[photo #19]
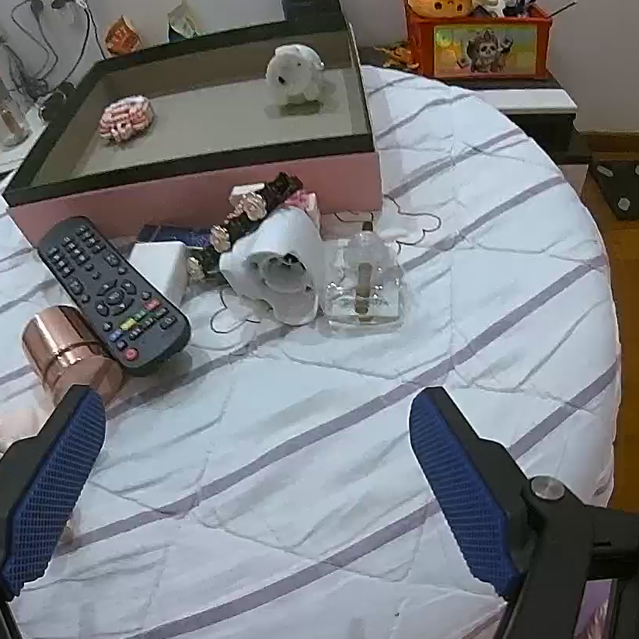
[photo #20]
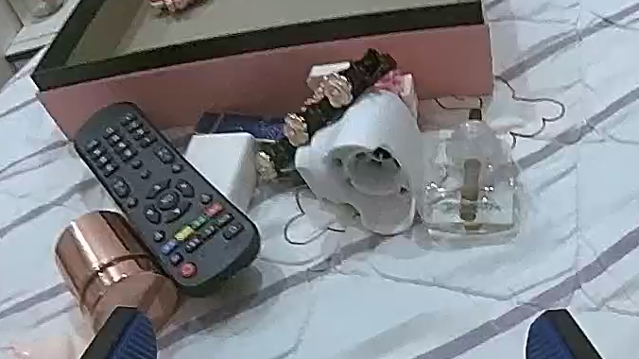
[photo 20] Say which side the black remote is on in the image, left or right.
left

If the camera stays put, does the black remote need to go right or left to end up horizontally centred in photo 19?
right

